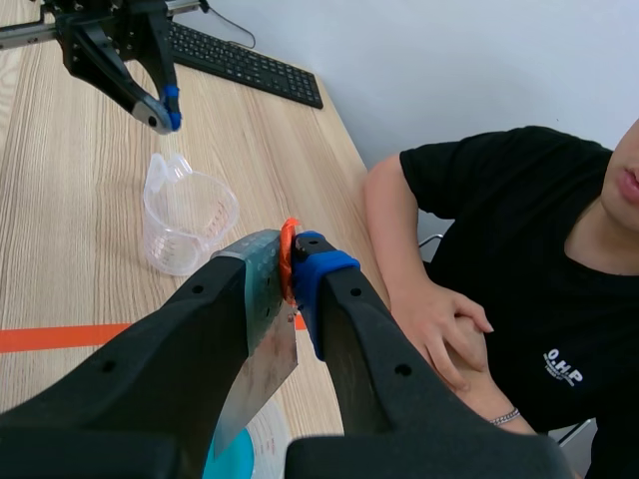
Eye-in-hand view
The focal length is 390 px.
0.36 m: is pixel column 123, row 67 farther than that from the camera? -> nope
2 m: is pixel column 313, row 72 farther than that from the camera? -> nope
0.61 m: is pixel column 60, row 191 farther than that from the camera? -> nope
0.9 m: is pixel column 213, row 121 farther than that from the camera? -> nope
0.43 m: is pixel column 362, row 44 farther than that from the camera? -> yep
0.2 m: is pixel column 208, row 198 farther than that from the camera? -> yep
